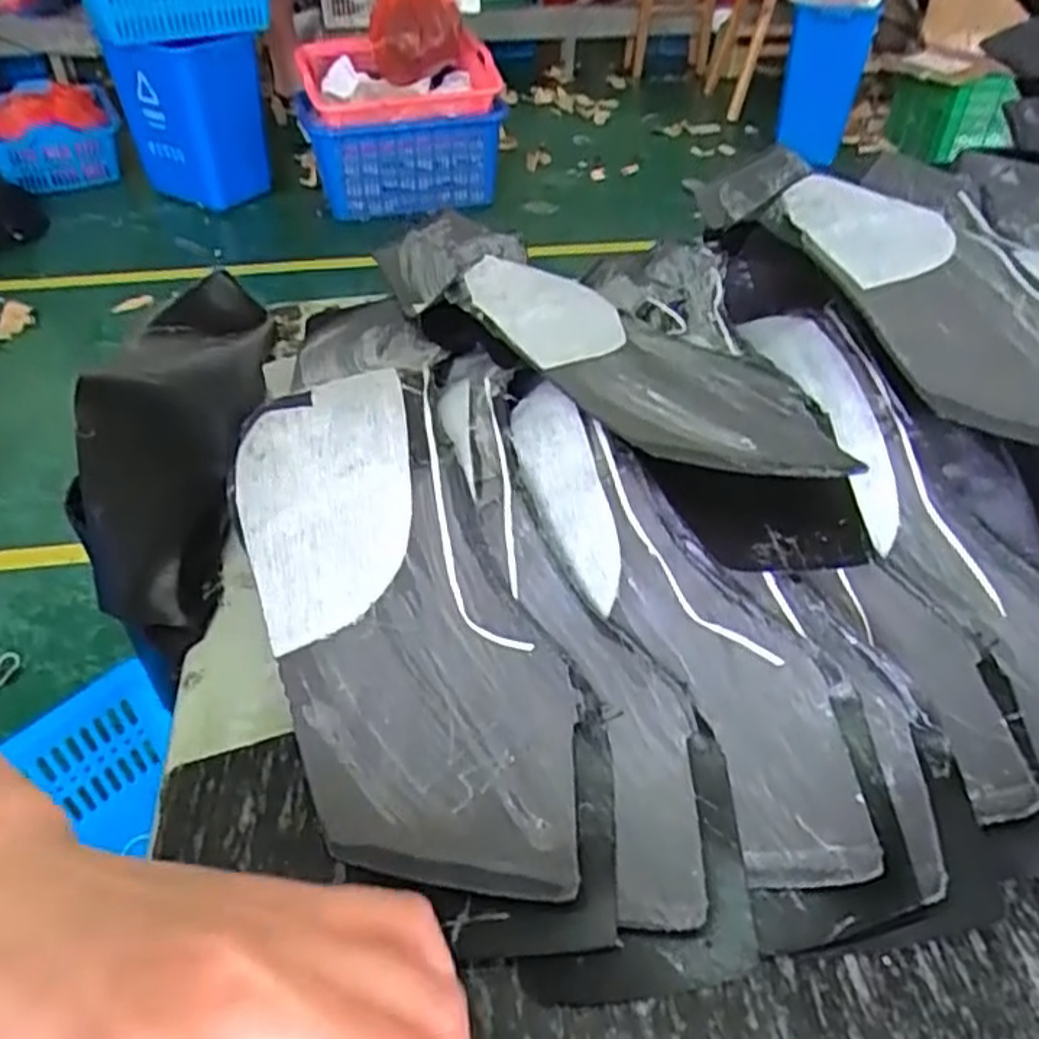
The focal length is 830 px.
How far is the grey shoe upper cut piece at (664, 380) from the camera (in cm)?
30.3
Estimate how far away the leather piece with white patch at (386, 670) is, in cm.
25.5
